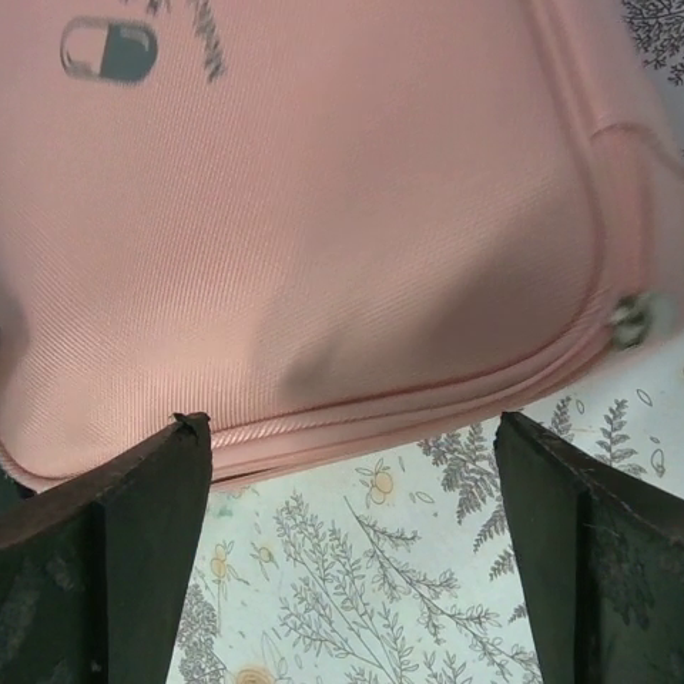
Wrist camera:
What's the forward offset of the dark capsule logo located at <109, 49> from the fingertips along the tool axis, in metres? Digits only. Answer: 0.115
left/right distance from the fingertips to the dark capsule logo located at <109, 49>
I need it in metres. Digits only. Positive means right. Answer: -0.078
